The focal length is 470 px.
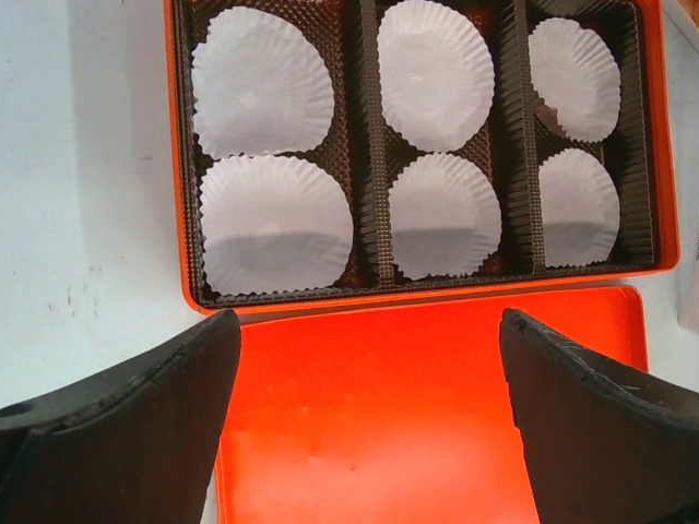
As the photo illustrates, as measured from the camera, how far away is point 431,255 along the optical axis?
30.5cm

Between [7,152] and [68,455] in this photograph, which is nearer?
[68,455]

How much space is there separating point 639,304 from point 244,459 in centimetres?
31.1

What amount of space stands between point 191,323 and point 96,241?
69 millimetres

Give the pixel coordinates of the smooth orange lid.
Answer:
(400,415)

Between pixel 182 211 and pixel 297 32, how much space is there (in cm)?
13.9

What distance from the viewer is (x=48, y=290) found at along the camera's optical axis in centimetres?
26.1

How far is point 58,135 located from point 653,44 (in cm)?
38.5

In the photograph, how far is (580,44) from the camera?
0.338 meters

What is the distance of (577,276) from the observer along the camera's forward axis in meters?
0.292

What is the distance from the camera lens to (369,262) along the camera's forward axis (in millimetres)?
279

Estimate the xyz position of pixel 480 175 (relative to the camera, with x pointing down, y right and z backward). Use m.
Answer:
(-0.058, 0.088, -0.310)

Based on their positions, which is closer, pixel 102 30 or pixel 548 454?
pixel 548 454

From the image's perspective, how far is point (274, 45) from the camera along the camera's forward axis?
11.34 inches

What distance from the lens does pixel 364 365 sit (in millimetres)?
305

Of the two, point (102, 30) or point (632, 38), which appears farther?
point (632, 38)

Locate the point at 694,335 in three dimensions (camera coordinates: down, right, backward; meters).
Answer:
(0.064, 0.300, -0.389)

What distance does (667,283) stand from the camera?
0.382 meters

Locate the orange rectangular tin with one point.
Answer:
[173, 163]
